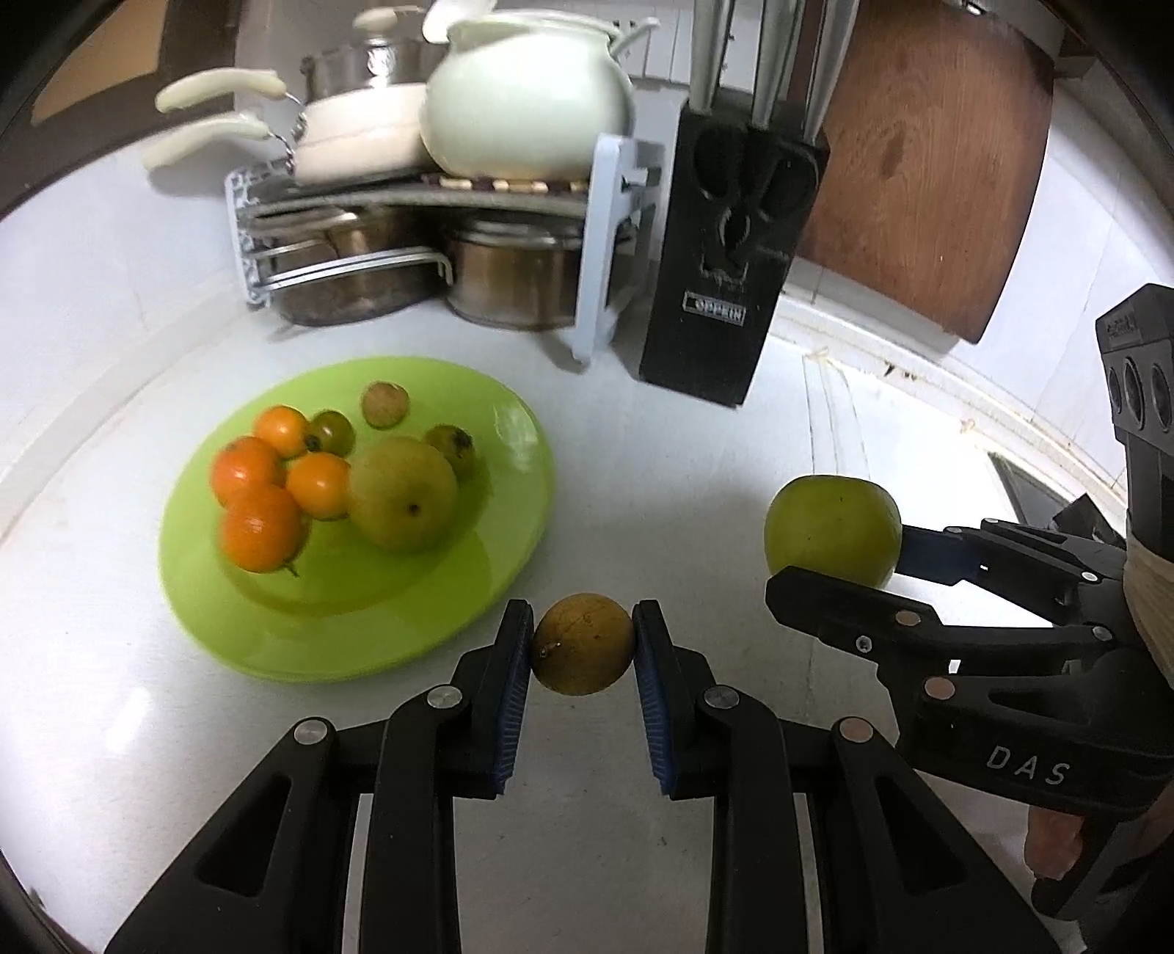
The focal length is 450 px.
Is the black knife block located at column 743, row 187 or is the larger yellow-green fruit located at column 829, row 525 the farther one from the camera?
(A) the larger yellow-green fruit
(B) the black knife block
(B)

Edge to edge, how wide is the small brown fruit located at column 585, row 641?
2.5 centimetres.

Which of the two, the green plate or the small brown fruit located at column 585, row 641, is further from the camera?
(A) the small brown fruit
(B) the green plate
(B)

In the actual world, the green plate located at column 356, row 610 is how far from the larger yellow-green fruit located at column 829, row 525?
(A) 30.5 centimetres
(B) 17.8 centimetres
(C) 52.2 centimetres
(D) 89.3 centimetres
(B)

